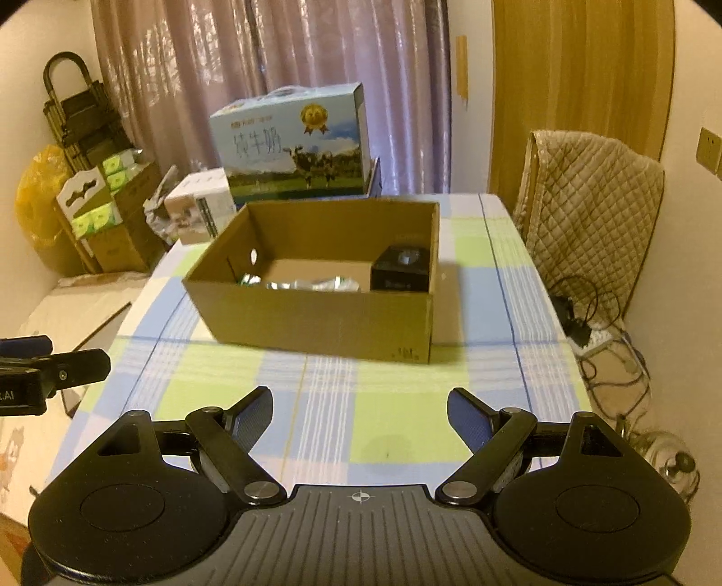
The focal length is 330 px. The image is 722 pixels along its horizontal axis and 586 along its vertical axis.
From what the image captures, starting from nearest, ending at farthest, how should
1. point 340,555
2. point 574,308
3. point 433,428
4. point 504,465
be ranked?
1. point 340,555
2. point 504,465
3. point 433,428
4. point 574,308

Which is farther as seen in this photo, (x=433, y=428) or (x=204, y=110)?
(x=204, y=110)

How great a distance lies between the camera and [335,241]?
0.58 meters

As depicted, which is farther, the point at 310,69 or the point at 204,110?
the point at 204,110

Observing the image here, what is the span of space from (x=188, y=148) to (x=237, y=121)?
4.583ft

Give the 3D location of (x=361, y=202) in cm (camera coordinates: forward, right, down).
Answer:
(51.4, 0.1, -17.3)

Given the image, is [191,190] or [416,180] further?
[416,180]

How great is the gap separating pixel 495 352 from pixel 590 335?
20.67 inches

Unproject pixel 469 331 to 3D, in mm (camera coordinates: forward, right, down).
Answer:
(477, 159, 27)

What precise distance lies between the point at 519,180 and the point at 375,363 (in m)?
0.59

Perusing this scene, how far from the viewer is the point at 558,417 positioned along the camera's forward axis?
358 millimetres

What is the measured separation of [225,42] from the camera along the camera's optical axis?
1.13 m

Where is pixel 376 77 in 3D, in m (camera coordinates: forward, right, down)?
(1.239, 0.070, -1.042)

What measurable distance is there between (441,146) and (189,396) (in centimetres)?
148.2

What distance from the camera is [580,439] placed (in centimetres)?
6.6

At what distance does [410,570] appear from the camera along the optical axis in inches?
1.51

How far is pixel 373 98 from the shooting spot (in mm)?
1316

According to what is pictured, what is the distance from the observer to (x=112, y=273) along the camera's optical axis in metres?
1.22

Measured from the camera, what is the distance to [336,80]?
129.3cm

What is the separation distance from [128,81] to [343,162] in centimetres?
179.9

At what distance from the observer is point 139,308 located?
59.4cm

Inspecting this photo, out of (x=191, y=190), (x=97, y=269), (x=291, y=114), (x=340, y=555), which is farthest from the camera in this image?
(x=97, y=269)

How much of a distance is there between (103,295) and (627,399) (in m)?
1.85
